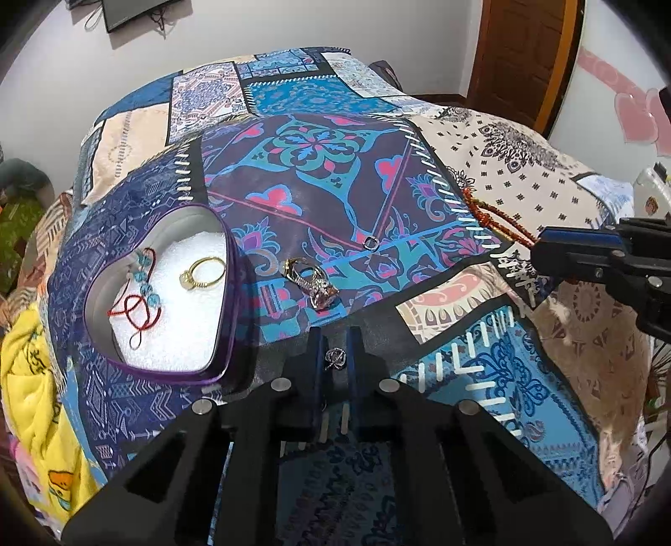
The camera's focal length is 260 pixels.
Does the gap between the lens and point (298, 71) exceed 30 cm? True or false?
True.
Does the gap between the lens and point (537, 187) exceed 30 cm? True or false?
False.
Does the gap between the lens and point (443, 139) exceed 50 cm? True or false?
False.
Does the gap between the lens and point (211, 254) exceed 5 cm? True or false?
True.
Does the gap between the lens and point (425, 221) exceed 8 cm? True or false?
True.
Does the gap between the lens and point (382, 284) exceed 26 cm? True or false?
False.
